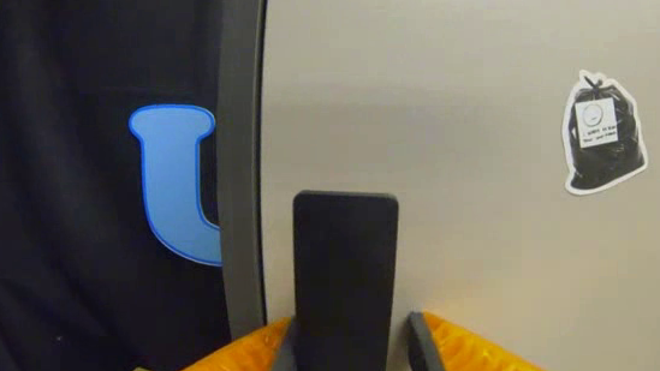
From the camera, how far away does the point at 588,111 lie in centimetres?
12.8

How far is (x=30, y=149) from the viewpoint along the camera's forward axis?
0.622 metres

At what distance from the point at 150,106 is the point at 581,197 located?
0.633 meters

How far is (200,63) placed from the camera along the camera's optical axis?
1.946 ft

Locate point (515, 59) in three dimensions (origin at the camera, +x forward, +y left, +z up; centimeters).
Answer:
(12.8, -6.9, 5.3)

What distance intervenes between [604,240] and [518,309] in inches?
1.89

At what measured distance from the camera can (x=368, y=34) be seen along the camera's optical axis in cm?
13.4

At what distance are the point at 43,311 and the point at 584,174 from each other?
1.009 metres

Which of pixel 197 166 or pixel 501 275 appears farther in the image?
pixel 197 166

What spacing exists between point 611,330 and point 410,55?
0.174 metres

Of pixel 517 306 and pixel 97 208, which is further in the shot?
pixel 97 208

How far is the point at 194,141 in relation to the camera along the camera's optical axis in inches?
22.69

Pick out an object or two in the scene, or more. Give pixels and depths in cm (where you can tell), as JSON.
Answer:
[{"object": "pale cabinet door", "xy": [541, 3], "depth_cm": 12.3}, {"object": "black bag", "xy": [604, 132], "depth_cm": 12.7}, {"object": "dark strip", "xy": [241, 63]}]

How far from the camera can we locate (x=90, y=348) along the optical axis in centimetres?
70.9

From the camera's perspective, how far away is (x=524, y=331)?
0.146 metres

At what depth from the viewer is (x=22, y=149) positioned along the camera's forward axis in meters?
0.622

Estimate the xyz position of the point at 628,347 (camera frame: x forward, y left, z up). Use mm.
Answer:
(145, -151, -103)
